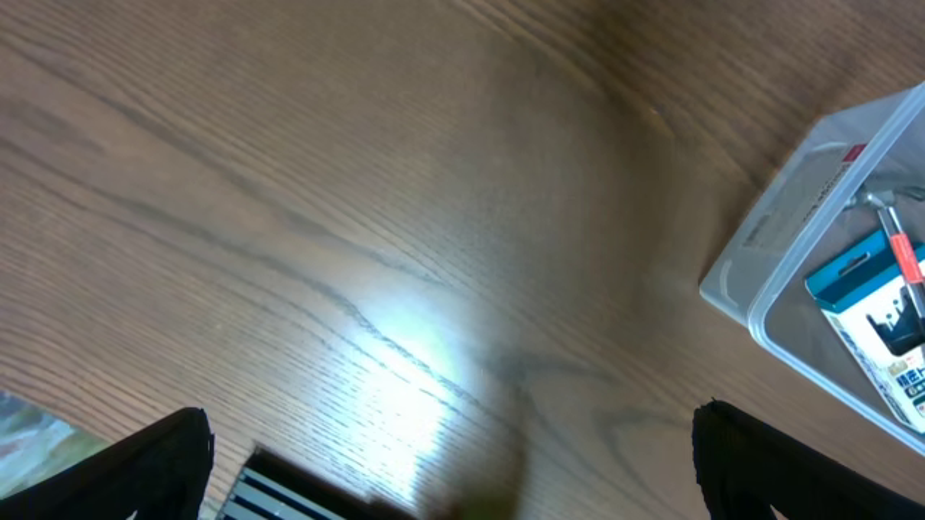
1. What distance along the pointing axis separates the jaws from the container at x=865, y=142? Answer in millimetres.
200 millimetres
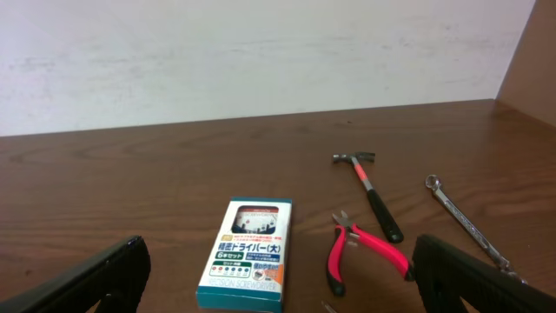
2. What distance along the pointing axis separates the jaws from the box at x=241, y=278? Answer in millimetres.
113 millimetres
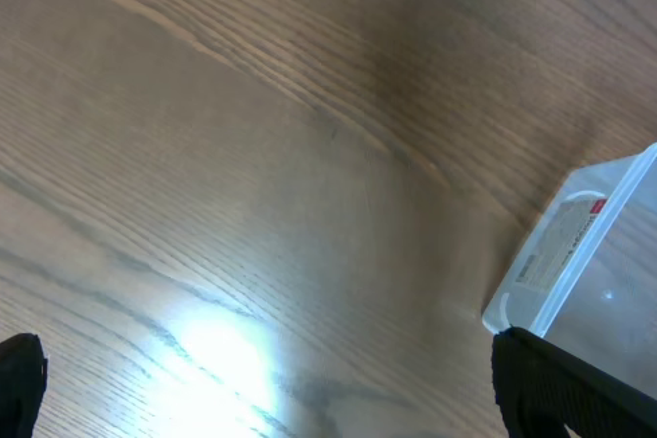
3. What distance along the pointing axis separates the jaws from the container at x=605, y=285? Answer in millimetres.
236 millimetres
